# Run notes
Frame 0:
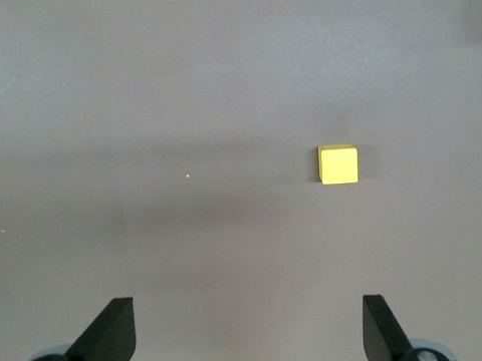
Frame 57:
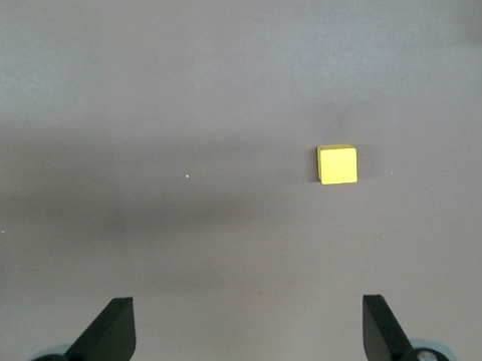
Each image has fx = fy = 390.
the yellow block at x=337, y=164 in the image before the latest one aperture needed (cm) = 5.6
